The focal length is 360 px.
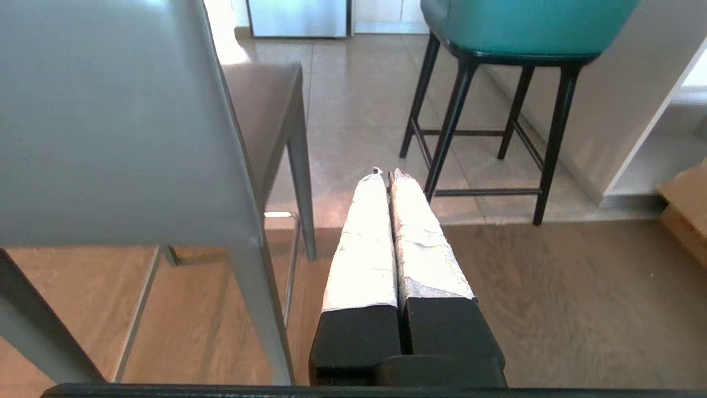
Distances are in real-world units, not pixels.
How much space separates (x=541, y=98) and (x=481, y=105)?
338 millimetres

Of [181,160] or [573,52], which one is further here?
[573,52]

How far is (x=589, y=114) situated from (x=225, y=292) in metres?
1.252

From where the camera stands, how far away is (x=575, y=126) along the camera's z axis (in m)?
1.241

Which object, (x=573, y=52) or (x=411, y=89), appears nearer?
(x=573, y=52)

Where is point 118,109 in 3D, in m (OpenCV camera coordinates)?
(-0.177, -0.070, 0.267)

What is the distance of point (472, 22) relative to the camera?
74.9cm

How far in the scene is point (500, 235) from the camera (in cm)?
112.2

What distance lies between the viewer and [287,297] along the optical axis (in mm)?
883

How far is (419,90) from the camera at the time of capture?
3.880ft

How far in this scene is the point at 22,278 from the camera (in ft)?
1.524

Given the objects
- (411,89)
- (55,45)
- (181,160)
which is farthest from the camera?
(411,89)

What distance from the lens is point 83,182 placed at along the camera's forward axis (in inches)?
12.23

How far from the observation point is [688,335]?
0.891 m

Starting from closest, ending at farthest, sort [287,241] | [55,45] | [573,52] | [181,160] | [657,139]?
[55,45] → [181,160] → [573,52] → [287,241] → [657,139]

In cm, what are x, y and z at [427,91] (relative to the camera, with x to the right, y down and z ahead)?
(37.3, -57.1, 183.5)

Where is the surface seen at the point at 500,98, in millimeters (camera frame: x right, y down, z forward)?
(735, -529, 1805)

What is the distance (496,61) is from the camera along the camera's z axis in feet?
2.634

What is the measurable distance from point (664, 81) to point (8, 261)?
1.354 m

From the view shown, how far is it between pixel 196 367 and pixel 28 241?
1.814 ft

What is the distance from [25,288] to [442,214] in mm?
1021

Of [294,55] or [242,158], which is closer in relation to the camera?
[242,158]

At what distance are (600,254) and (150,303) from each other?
127.9 centimetres
